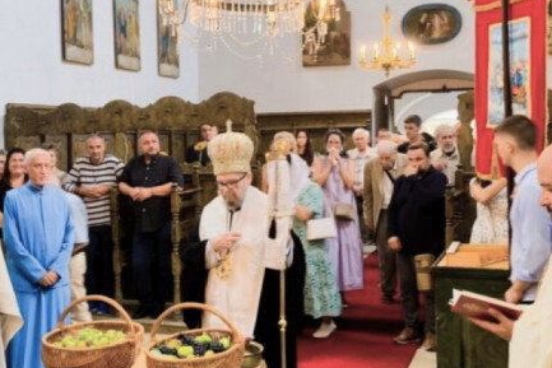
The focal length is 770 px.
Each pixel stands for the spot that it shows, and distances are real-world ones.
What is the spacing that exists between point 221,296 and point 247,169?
64 centimetres

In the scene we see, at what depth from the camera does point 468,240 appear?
284 inches

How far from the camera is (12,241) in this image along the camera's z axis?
4.76m

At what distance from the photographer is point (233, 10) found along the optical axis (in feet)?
31.9

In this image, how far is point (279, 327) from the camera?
13.0ft

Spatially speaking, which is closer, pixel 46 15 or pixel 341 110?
pixel 46 15

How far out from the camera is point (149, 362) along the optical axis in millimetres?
2792

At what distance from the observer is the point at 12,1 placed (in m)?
8.83

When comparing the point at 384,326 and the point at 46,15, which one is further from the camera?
the point at 46,15

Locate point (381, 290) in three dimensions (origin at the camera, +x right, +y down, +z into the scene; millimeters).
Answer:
(1064, 1088, 8021)

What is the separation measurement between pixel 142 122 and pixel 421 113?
14.3 m

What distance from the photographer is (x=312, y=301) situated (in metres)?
7.00

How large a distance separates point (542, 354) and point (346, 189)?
5525mm

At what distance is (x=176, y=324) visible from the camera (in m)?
7.58

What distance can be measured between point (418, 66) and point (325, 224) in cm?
740

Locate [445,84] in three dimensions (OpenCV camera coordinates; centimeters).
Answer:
(341, -202, 1605)

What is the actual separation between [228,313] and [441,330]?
1.85m

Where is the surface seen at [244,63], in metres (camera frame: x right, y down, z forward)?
(-0.59, -2.22, 14.15)

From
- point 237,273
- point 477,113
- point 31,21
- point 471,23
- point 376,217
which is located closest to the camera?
point 237,273

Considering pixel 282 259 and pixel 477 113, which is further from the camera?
pixel 477 113

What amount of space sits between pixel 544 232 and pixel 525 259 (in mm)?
173

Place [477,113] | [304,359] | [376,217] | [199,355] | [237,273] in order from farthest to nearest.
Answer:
[376,217]
[304,359]
[477,113]
[237,273]
[199,355]

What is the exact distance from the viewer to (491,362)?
5030mm
